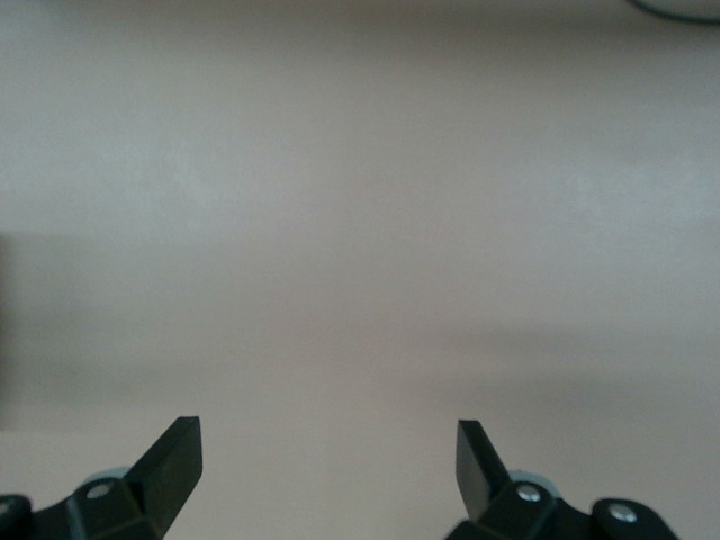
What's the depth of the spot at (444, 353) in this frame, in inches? 21.3 in
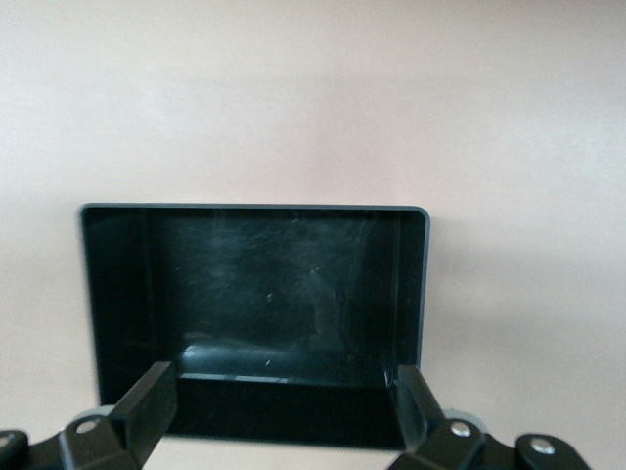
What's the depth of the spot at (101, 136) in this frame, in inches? 17.1 in
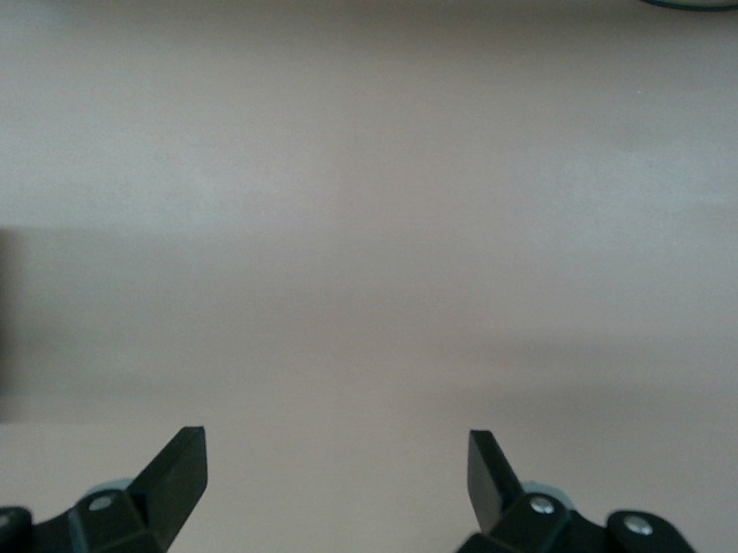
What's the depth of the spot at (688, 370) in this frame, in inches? 22.3 in
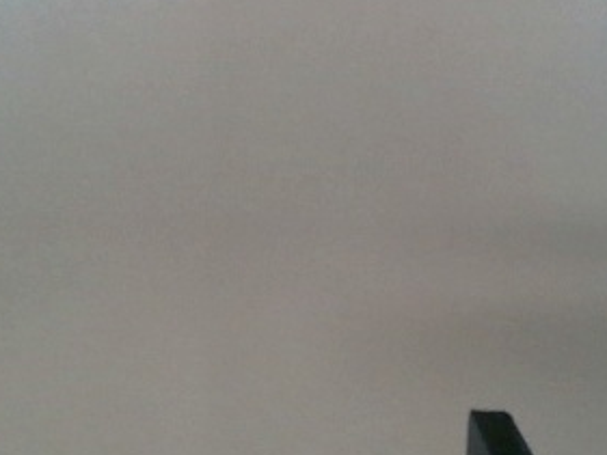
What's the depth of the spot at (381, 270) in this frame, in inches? 22.7 in
